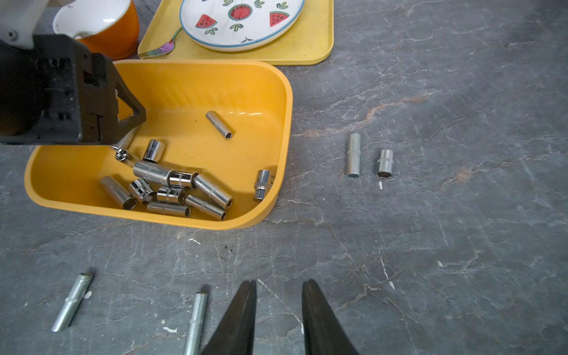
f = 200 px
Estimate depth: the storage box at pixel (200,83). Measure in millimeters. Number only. 233
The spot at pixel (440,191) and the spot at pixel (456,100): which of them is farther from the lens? spot at pixel (456,100)
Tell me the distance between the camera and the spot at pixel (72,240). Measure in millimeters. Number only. 225
